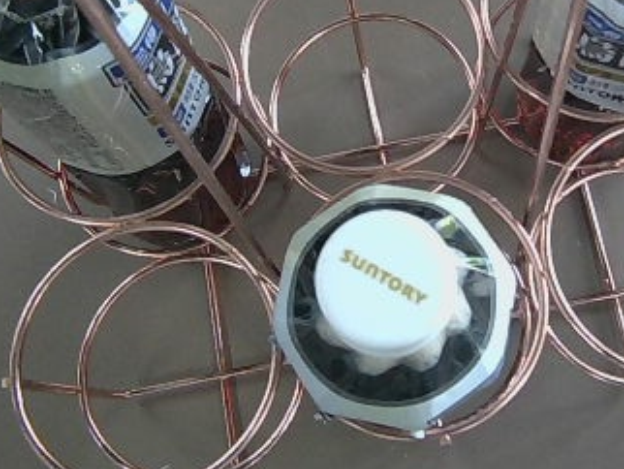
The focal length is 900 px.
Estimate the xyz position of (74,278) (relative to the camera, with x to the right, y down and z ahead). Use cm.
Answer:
(-11.0, 2.0, 43.7)

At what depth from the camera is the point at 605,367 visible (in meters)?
0.404

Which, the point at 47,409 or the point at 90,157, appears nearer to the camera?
the point at 90,157

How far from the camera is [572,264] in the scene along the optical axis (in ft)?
1.361

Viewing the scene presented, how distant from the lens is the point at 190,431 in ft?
1.366

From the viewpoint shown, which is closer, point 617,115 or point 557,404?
point 617,115

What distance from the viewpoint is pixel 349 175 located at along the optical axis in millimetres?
433

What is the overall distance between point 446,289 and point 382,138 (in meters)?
0.231

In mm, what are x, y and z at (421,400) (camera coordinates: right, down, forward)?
(29, 44, 240)

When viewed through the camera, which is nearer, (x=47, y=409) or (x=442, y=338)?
(x=442, y=338)

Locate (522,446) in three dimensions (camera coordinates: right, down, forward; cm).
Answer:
(9.3, 9.4, 39.8)

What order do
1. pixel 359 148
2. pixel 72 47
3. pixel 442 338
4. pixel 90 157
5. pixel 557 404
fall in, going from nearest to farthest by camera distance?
1. pixel 442 338
2. pixel 72 47
3. pixel 90 157
4. pixel 557 404
5. pixel 359 148

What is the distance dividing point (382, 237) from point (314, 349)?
1.78 inches

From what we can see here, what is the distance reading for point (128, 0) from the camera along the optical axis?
0.852ft

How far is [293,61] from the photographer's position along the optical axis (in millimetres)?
448

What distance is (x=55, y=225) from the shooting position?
445mm

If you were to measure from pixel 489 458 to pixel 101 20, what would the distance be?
0.260 m

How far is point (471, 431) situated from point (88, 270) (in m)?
0.192

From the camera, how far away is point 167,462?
1.358ft

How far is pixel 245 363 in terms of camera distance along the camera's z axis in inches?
16.61

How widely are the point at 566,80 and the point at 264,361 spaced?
203 millimetres

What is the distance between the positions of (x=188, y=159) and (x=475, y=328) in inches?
4.96

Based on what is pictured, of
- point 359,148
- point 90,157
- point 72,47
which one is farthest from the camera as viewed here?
point 359,148
